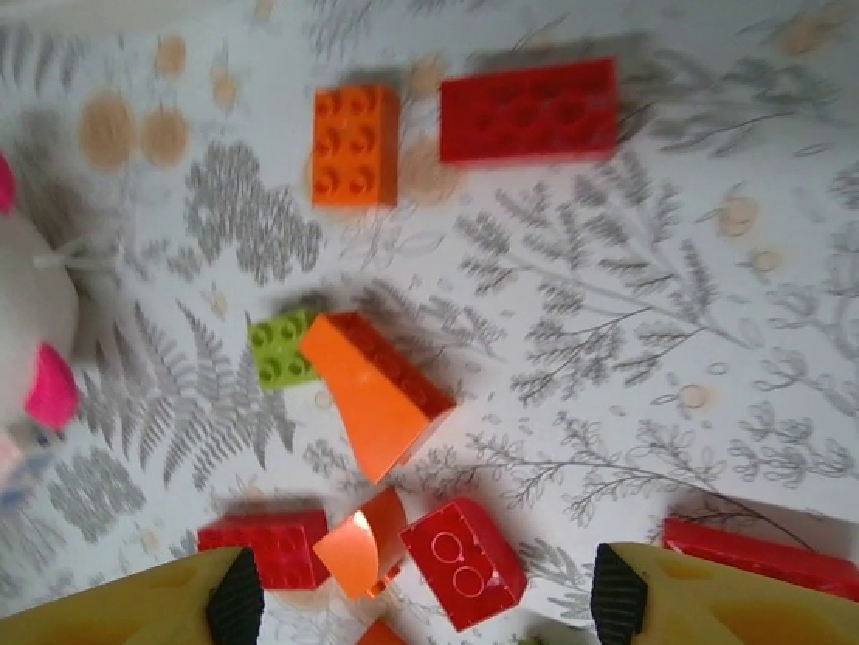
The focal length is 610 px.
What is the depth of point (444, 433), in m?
0.266
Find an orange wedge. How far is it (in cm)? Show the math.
Pixel: (377, 389)
Opposite edges: (302, 337), (414, 441)
Apparent size = sqrt((414 - 302)**2 + (441 - 337)**2) = 153 px
Actual size ~ 6.3 cm
Depth = focal length * actual size / apparent size = 610 * 6.3 / 153 = 25.1 cm
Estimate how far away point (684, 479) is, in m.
0.231
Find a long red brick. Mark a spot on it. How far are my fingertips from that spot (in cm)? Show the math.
Where the fingertips would meet: at (427, 572), depth ~ 9.3 cm
Long red brick: at (527, 110), depth ~ 21.9 cm
Forward = object depth - fingertip depth = 21.9 - 9.3 = 12.6 cm
Right of the fingertips ~ 3.8 cm
Down from the fingertips ~ -11.9 cm
Straight-line distance = sqrt(forward**2 + right**2 + down**2) = sqrt(12.6**2 + 3.8**2 + (-11.9)**2) = 17.7 cm
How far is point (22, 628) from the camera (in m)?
0.065
